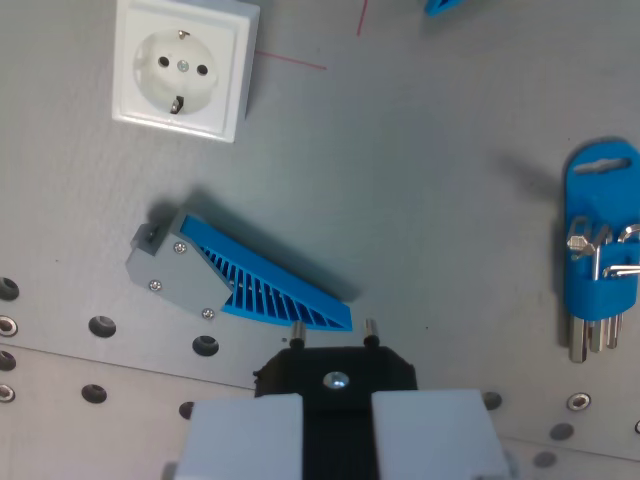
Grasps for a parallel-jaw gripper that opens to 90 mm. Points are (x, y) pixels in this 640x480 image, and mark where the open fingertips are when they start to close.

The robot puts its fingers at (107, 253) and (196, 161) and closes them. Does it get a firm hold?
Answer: No

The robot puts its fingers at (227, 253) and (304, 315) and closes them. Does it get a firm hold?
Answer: No

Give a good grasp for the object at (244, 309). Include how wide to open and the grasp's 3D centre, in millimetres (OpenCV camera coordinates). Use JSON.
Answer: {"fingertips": [[194, 319], [271, 224]], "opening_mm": 87, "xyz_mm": [-58, 18, 385]}

